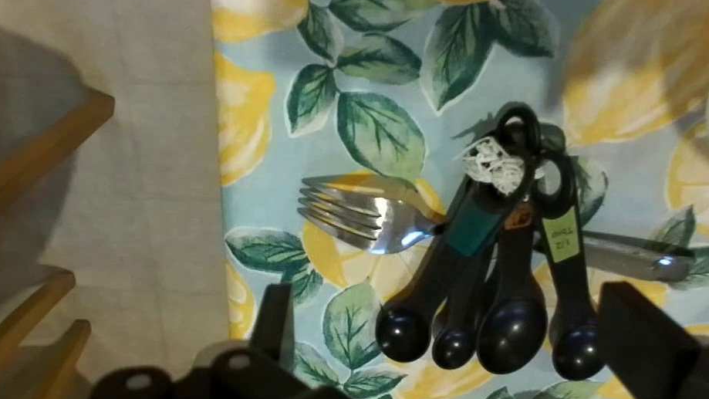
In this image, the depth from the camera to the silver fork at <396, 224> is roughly 11.0 inches.
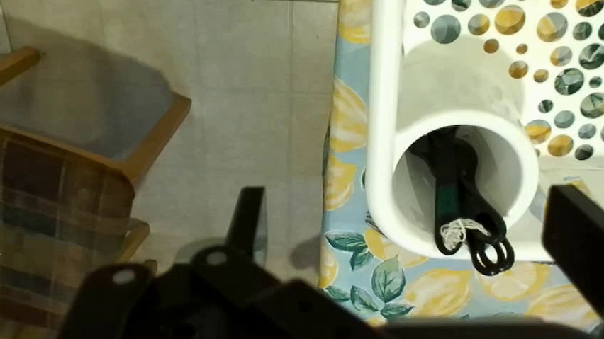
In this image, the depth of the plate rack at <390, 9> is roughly 12.2 inches.
